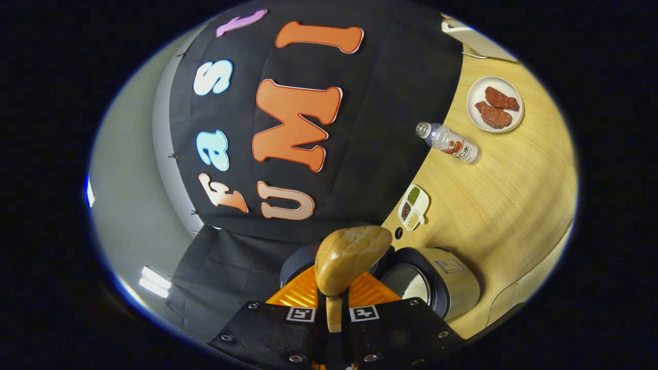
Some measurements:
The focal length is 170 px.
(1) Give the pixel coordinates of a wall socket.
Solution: I can't spot any wall socket.
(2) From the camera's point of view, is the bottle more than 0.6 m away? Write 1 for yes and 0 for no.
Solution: 0
